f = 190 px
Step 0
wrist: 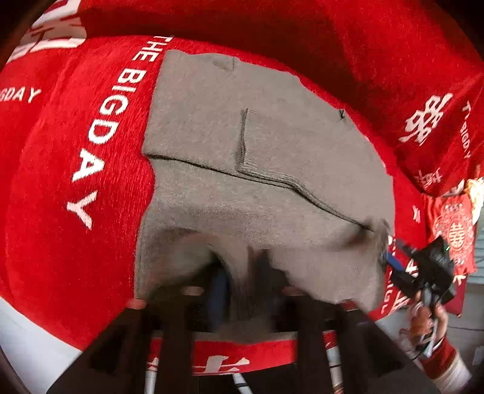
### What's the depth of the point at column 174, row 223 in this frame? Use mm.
134 millimeters

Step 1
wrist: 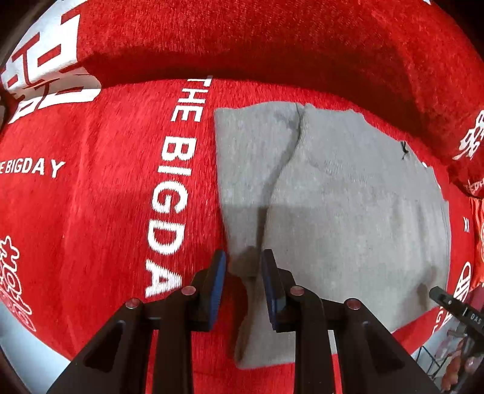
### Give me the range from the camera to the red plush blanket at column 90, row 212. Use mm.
148 millimeters

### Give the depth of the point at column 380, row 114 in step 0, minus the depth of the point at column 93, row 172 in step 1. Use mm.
126 millimeters

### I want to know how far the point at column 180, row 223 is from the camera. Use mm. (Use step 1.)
153 millimeters

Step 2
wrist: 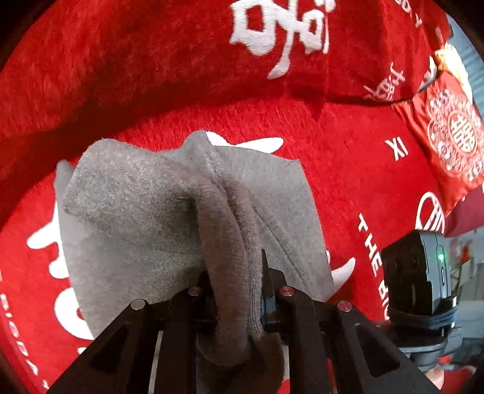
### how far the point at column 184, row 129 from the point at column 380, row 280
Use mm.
404 millimeters

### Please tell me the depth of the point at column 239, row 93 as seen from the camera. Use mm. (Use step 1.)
198 millimeters

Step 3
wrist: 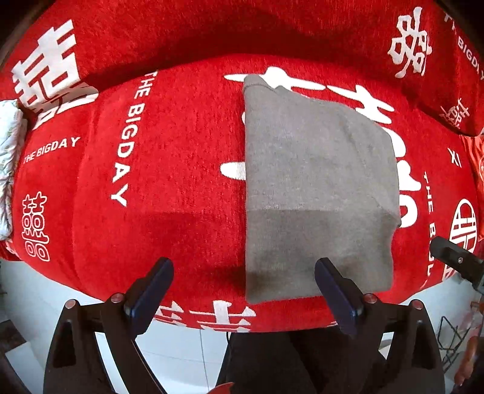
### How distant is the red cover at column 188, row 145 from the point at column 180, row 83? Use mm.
147 millimeters

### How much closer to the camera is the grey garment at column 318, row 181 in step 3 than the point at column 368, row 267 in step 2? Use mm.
59 millimeters

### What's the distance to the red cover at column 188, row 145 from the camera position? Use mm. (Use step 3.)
252 millimeters

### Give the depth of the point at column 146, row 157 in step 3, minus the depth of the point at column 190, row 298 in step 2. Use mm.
167 millimeters

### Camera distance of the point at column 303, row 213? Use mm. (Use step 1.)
165 millimeters

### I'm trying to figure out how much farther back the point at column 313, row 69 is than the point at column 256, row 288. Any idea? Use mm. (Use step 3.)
88 millimeters

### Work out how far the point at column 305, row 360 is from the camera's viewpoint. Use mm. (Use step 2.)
44 millimeters

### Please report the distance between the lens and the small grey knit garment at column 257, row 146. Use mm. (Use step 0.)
168 millimeters

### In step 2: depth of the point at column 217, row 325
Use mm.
79 millimeters

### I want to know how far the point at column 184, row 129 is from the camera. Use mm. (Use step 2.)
213 millimeters

